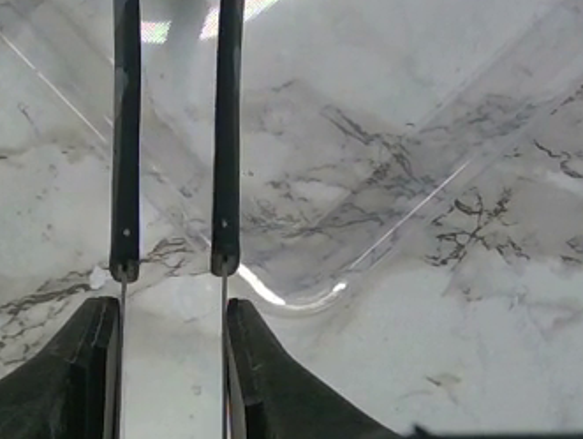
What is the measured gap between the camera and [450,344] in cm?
27.1

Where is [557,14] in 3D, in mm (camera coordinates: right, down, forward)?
(90, -70, 250)

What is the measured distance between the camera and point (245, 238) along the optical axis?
23.7 centimetres

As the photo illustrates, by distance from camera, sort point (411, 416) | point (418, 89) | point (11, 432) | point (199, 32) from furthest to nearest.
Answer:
1. point (411, 416)
2. point (418, 89)
3. point (199, 32)
4. point (11, 432)

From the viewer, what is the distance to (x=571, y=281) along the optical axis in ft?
0.915

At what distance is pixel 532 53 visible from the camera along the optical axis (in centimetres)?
25.1

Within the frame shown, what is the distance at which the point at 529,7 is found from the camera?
0.807 ft

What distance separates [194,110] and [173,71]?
0.55 inches

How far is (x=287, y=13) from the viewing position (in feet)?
0.731

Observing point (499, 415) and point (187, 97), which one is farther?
point (499, 415)

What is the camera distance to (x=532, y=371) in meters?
0.285

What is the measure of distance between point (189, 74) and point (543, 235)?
14.5 centimetres

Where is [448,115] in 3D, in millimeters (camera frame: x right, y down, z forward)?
(53, -36, 247)

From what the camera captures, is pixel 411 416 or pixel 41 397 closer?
pixel 41 397

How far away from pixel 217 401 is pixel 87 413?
15.9 centimetres

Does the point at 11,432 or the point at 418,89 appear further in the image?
the point at 418,89

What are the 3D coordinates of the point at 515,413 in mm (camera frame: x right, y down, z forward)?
(88, 77, 287)

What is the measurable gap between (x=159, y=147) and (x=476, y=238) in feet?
0.397

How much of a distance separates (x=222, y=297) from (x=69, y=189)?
64mm

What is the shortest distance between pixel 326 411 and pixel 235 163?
7.0 cm

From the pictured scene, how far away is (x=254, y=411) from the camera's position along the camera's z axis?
8.6cm

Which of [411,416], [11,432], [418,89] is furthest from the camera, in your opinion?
[411,416]

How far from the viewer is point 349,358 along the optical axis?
0.260 m
